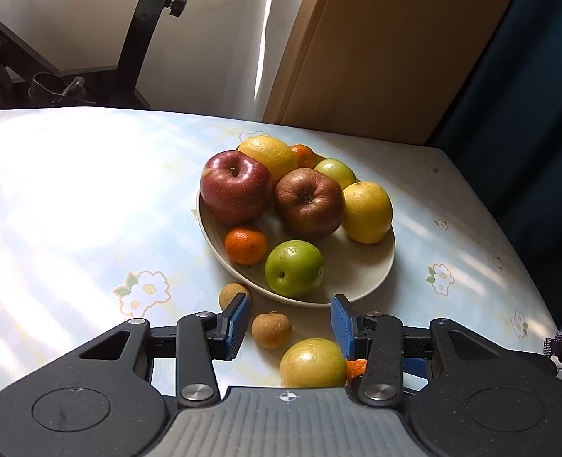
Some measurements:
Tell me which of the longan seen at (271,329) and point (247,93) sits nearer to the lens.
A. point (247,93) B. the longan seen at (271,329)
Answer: B
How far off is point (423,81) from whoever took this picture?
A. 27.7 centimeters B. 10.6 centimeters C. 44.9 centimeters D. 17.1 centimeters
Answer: C
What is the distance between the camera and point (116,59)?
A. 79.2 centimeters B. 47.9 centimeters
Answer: A
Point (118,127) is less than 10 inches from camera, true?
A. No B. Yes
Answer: A
